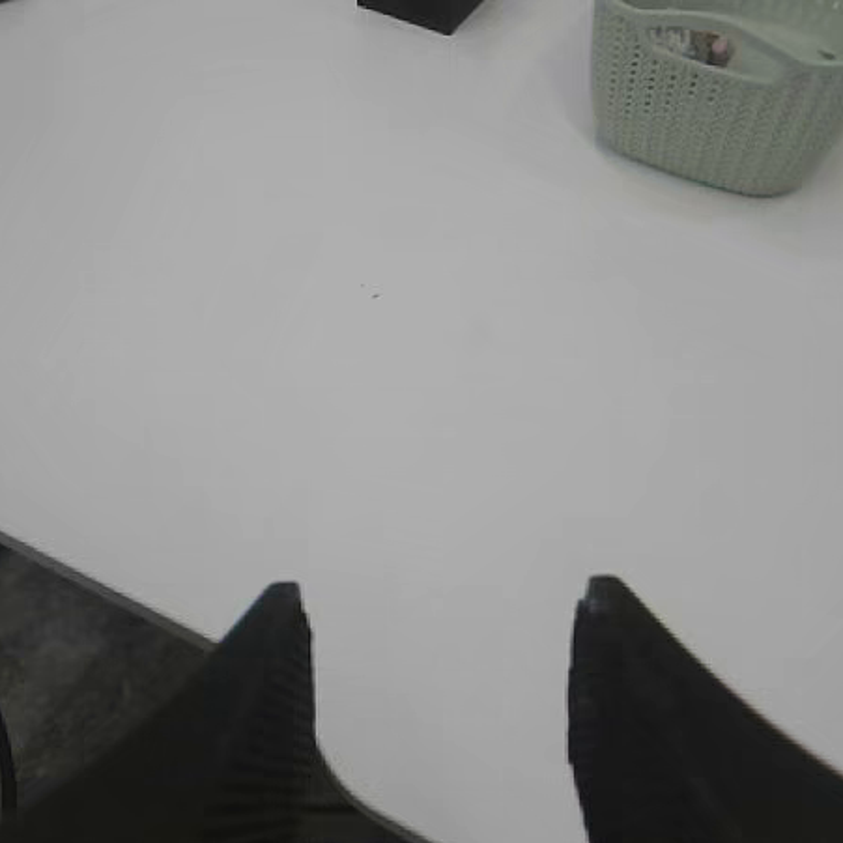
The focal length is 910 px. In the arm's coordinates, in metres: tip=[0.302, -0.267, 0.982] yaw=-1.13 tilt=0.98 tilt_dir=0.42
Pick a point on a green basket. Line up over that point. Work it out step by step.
Green basket: at (748, 126)
Going straight down, the gripper lands at: (400, 834)
Error right in the image ≈ 0.171 m
Error up in the image ≈ 0.324 m
Image right, in the arm's axes = (cos(yaw), sin(yaw)) = (cos(-1.13), sin(-1.13)) = (0.427, -0.904)
Image up, in the arm's axes = (-sin(yaw), cos(yaw)) = (0.904, 0.427)
Move = error right · image right + error up · image up = 0.171 · (0.427, -0.904) + 0.324 · (0.904, 0.427) = (0.366, -0.016) m
New position = tip + move = (0.302, -0.267) + (0.366, -0.016) = (0.668, -0.283) m
Length of the move = √(0.366² + (-0.016)²) = 0.366 m
Lined up before the move (within 0.02 m)? 0.366 ≥ 0.02, so no
